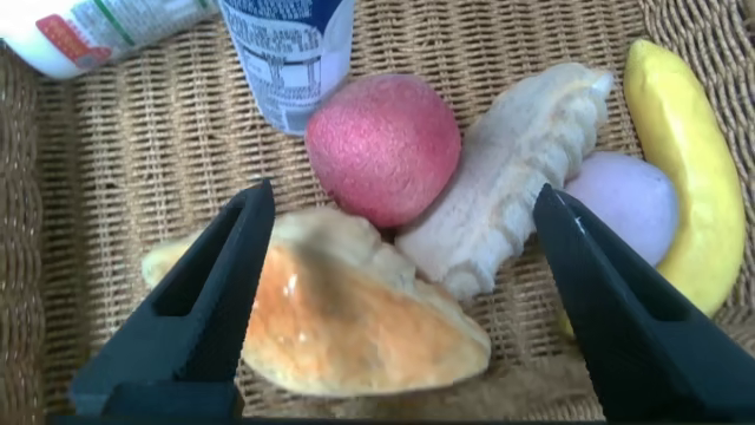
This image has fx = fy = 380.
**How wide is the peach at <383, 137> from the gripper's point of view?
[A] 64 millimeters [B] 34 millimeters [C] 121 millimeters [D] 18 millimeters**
[A] 64 millimeters

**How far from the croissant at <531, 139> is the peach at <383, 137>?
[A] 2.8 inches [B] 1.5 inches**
[A] 2.8 inches

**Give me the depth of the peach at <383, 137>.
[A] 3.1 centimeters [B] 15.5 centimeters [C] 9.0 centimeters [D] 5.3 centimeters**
[B] 15.5 centimeters

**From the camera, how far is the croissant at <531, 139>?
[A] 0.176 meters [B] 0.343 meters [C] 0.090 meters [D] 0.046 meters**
[A] 0.176 meters

